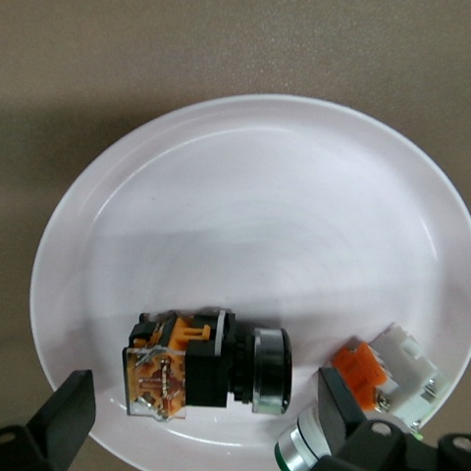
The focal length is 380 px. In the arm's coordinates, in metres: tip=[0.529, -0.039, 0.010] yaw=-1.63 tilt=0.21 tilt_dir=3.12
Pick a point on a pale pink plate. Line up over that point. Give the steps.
Pale pink plate: at (258, 196)
Spot straight below the gripper: (205, 375)
Offset right in the picture ≈ 0.024 m
Offset up in the picture ≈ 0.075 m
Picture right, in the arm's axes = (cos(yaw), sin(yaw)) = (cos(-1.63), sin(-1.63)) = (-0.059, -0.998)
Picture up, in the arm's axes = (-sin(yaw), cos(yaw)) = (0.998, -0.059)
Move = offset right × picture right + offset up × picture up = 0.024 × (-0.059, -0.998) + 0.075 × (0.998, -0.059) = (0.073, -0.028) m
New position = tip + move = (0.529, -0.039) + (0.073, -0.028) = (0.602, -0.067) m
Length of the move = √(0.073² + (-0.028)²) = 0.078 m
Already lined up (within 0.02 m)? 0.078 ≥ 0.02, so no
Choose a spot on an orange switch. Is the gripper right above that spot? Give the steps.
Orange switch: at (199, 368)
Spot straight below the gripper: (205, 375)
Offset right in the picture ≈ -0.001 m
Offset up in the picture ≈ 0.014 m
Picture right, in the arm's axes = (cos(yaw), sin(yaw)) = (cos(-1.63), sin(-1.63)) = (-0.059, -0.998)
Picture up, in the arm's axes = (-sin(yaw), cos(yaw)) = (0.998, -0.059)
Move = offset right × picture right + offset up × picture up = -0.001 × (-0.059, -0.998) + 0.014 × (0.998, -0.059) = (0.014, 0.000) m
New position = tip + move = (0.529, -0.039) + (0.014, 0.000) = (0.543, -0.039) m
Length of the move = √(0.014² + 0.000²) = 0.014 m
Lined up (within 0.02 m)? 0.014 < 0.02, so yes
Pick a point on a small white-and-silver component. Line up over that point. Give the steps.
Small white-and-silver component: at (386, 388)
Spot straight below the gripper: (205, 375)
Offset right in the picture ≈ 0.073 m
Offset up in the picture ≈ 0.001 m
Picture right, in the arm's axes = (cos(yaw), sin(yaw)) = (cos(-1.63), sin(-1.63)) = (-0.059, -0.998)
Picture up, in the arm's axes = (-sin(yaw), cos(yaw)) = (0.998, -0.059)
Move = offset right × picture right + offset up × picture up = 0.073 × (-0.059, -0.998) + 0.001 × (0.998, -0.059) = (-0.003, -0.073) m
New position = tip + move = (0.529, -0.039) + (-0.003, -0.073) = (0.526, -0.112) m
Length of the move = √((-0.003)² + (-0.073)²) = 0.073 m
Already lined up (within 0.02 m)? 0.073 ≥ 0.02, so no
